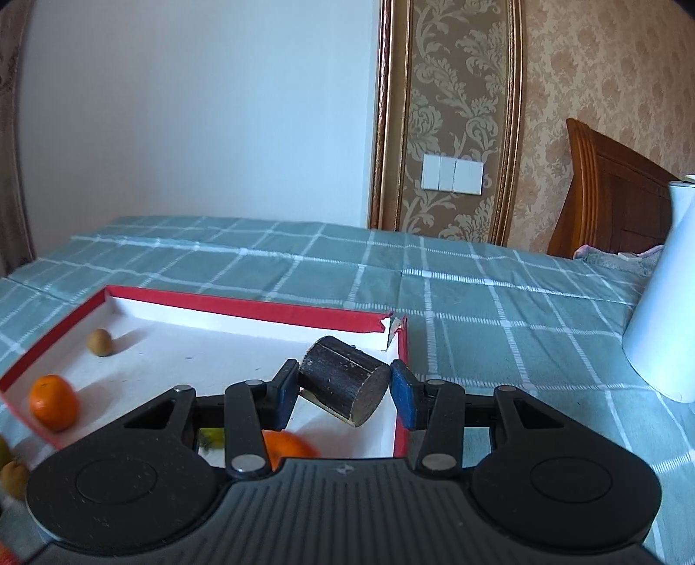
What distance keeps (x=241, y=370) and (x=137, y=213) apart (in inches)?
33.29

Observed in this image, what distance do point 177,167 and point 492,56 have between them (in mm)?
924

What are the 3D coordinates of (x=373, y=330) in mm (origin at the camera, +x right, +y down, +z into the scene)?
(25, 35, 278)

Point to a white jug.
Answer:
(665, 304)

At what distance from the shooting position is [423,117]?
708mm

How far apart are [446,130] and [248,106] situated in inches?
20.43

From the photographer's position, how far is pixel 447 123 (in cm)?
71.9

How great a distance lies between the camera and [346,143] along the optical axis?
2.646 ft

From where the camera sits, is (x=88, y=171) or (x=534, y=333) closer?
(x=534, y=333)

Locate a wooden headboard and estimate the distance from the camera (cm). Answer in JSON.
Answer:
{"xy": [608, 196], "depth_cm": 77.2}

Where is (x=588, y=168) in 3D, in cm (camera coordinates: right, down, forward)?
(75.5, -37.3, 74.1)

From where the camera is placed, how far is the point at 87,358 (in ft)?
0.770

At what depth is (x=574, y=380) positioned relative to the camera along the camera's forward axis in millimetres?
248

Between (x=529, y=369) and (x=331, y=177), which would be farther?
(x=331, y=177)

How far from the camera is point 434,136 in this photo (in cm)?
73.2

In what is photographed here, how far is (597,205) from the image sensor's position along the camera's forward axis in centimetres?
76.6

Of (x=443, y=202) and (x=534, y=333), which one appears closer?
(x=534, y=333)

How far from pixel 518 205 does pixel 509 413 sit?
100.6cm

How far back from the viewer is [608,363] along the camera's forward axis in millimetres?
265
